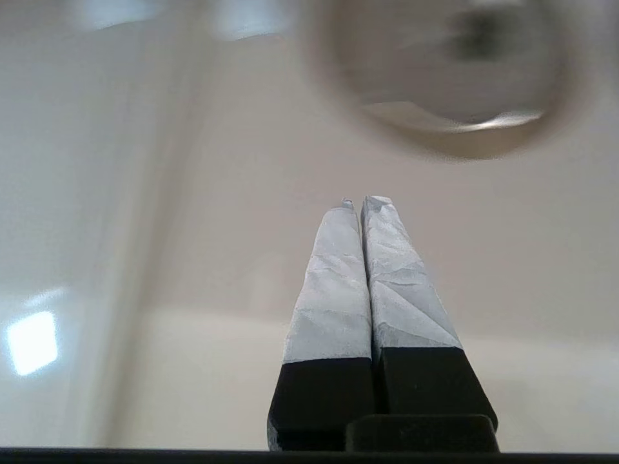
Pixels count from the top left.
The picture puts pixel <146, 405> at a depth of 351 millimeters.
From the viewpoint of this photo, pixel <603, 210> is 410 millimeters away.
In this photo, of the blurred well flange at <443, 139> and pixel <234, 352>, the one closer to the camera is pixel <234, 352>.
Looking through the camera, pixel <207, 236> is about 397 millimeters away.
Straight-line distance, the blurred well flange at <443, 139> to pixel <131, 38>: 361 millimeters.
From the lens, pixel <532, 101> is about 449 millimeters away.
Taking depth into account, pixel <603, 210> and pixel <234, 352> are 385 millimeters apart.
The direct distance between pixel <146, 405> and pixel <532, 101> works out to 487 millimeters.
